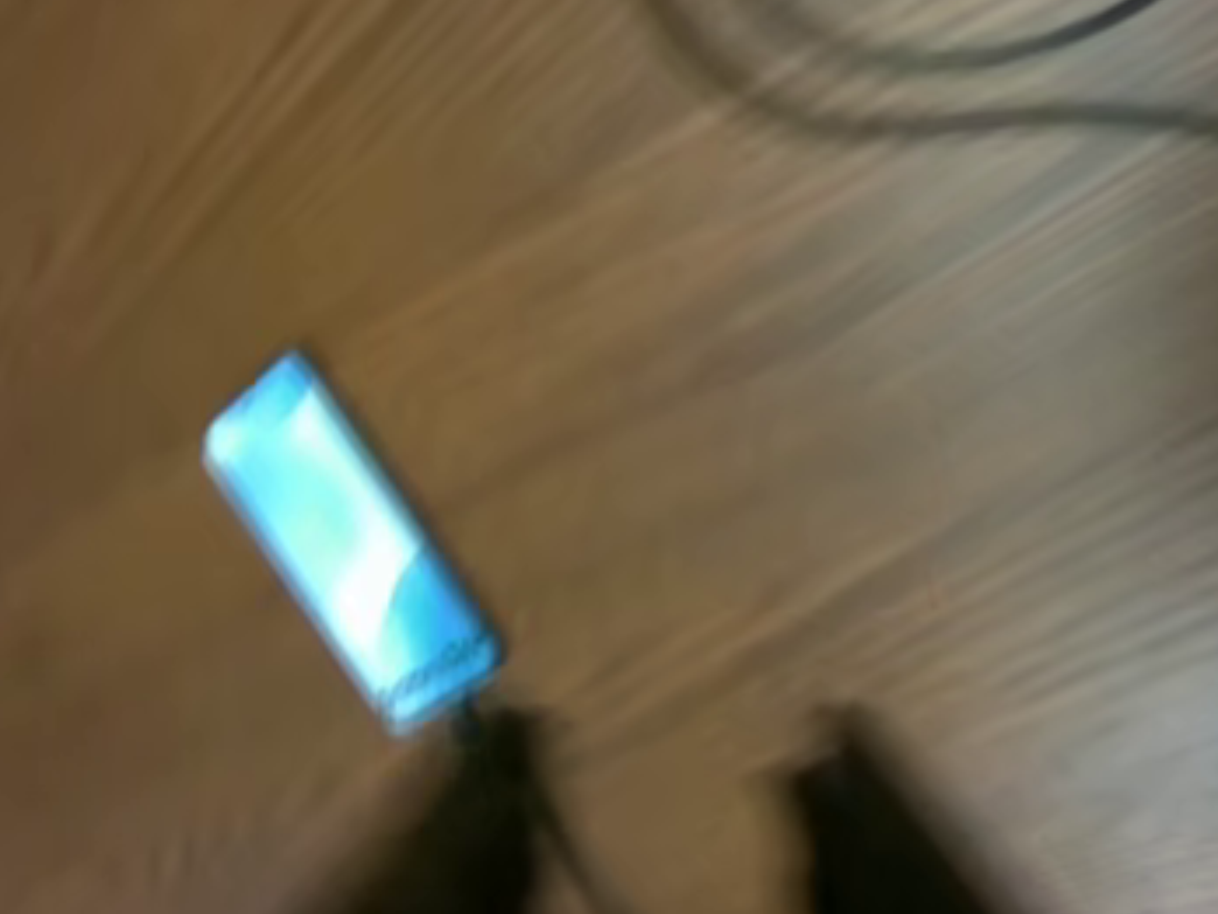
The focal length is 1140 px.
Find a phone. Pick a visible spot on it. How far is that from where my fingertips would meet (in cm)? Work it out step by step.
Where the fingertips would meet: pixel (690, 755), depth ≈ 9.5 cm
Phone: pixel (348, 548), depth ≈ 49.1 cm
Forward = object depth - fingertip depth = 49.1 - 9.5 = 39.6 cm
Right of the fingertips ≈ -14.9 cm
Down from the fingertips ≈ 5.6 cm
Straight-line distance = sqrt(forward^2 + right^2 + down^2) = sqrt(39.6^2 + (-14.9)^2 + 5.6^2) = 42.7 cm
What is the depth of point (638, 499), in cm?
43.6
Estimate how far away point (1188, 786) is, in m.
0.380
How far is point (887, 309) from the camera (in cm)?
38.3
